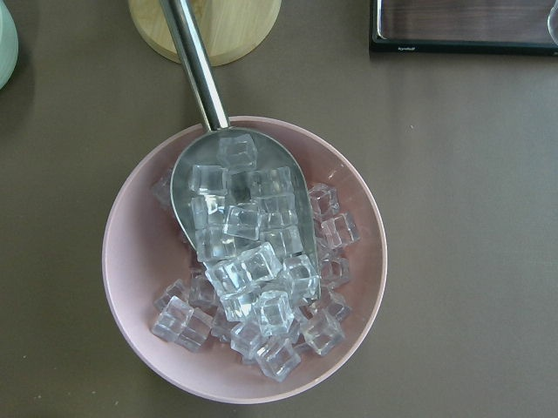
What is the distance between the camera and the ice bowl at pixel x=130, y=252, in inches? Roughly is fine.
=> The ice bowl at pixel x=130, y=252 sits about 12 inches away.
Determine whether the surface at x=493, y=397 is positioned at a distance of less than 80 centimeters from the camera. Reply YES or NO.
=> YES
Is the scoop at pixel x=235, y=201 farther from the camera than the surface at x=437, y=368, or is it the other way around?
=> Looks like the surface at x=437, y=368.
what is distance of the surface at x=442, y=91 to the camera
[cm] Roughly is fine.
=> The surface at x=442, y=91 sits about 38 centimeters away.
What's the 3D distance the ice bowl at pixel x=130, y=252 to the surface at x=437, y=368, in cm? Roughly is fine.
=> 28 centimeters
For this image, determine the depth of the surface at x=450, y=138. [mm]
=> It's roughly 381 millimeters from the lens.
